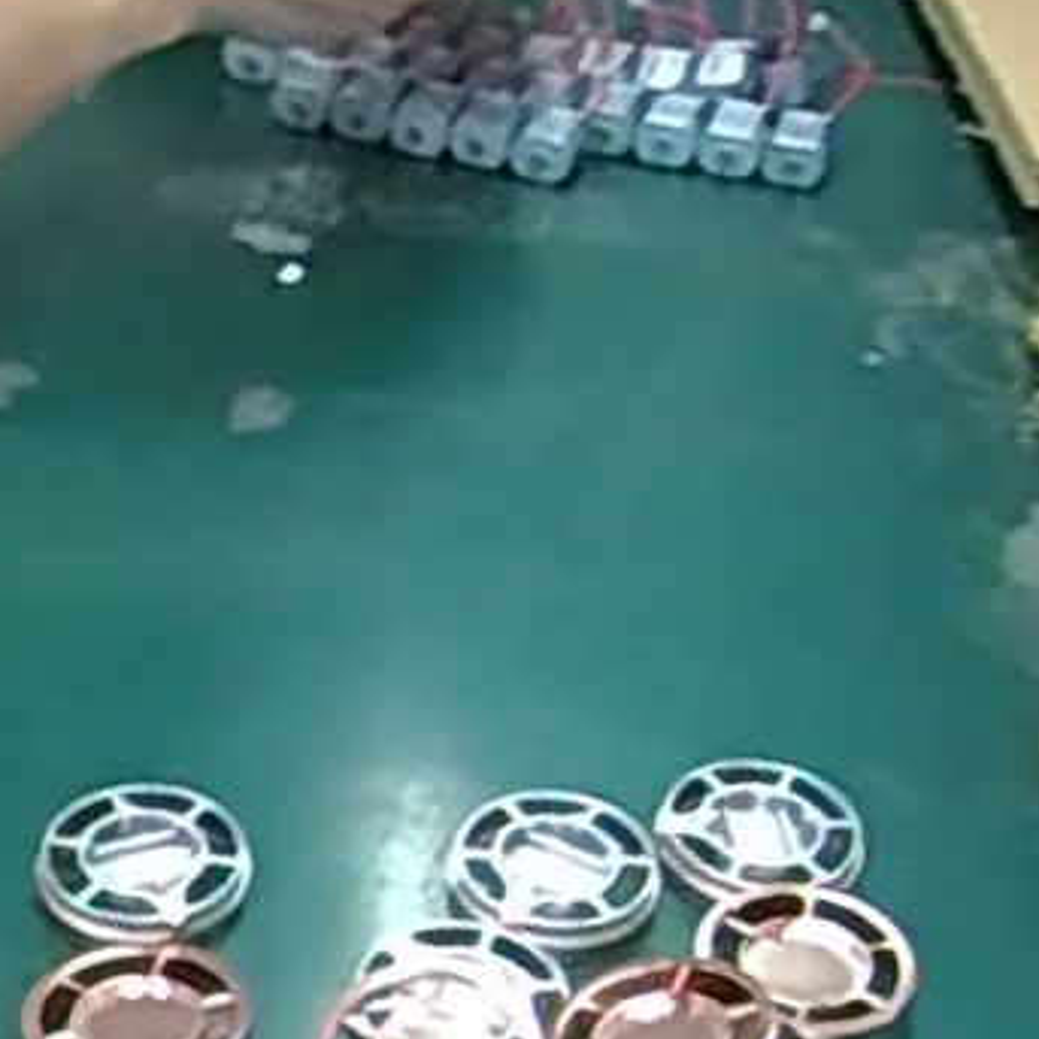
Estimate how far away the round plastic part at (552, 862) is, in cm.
43.3
